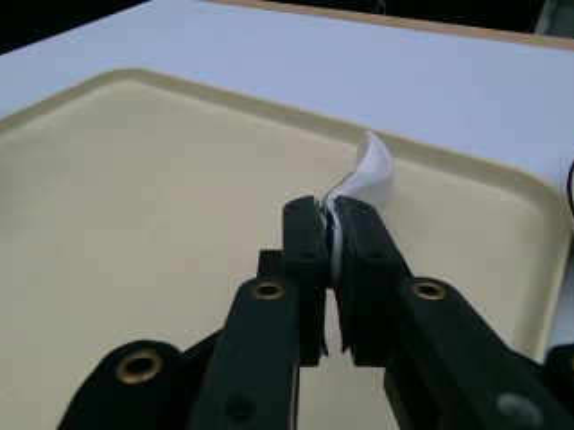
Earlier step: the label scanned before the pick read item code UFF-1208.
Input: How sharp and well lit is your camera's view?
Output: The view is a little soft and grainy, but it's lit well enough to see the main objects clearly.
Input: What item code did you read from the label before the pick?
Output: The item code on the label was UFF-1208.
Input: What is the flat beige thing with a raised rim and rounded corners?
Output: A tray
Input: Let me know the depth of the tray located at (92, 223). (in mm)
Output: 226 millimetres
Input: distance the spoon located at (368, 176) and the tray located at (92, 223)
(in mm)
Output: 160 millimetres
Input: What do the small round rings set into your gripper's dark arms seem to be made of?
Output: Brass-coloured metal
